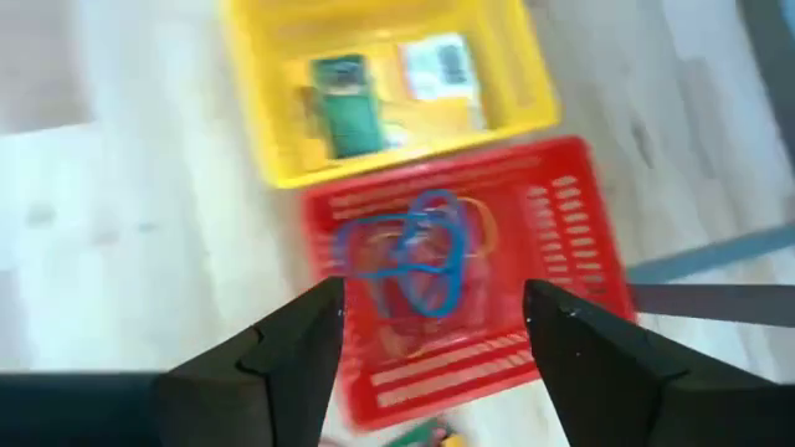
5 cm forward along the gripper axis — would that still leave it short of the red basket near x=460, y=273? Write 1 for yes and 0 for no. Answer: 1
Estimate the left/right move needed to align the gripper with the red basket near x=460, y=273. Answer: Looks like 26 mm right.
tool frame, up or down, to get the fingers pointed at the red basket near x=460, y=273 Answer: It's down.
